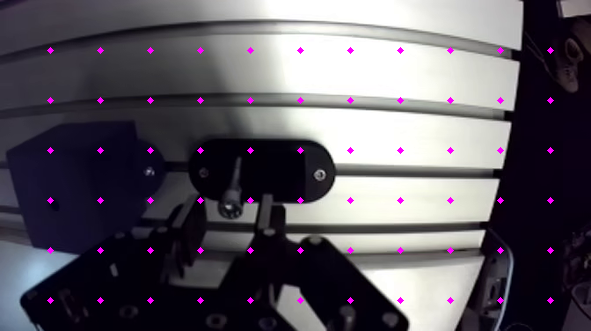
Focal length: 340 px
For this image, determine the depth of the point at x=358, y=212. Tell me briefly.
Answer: About 10.1 inches from the camera.
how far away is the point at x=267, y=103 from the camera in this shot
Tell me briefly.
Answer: 9.1 inches, roughly.
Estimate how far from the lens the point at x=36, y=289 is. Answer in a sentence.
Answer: It's roughly 3.5 inches from the lens.
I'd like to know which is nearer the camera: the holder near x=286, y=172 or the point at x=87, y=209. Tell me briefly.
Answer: The point at x=87, y=209.
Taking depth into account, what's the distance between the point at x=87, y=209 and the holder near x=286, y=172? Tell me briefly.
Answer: Looks like 5.2 inches.
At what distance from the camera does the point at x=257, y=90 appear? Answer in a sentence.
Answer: It's 8.7 inches away.
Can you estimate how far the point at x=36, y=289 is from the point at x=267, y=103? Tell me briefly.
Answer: About 7.2 inches.
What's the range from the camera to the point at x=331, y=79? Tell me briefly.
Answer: Roughly 8.6 inches from the viewpoint.
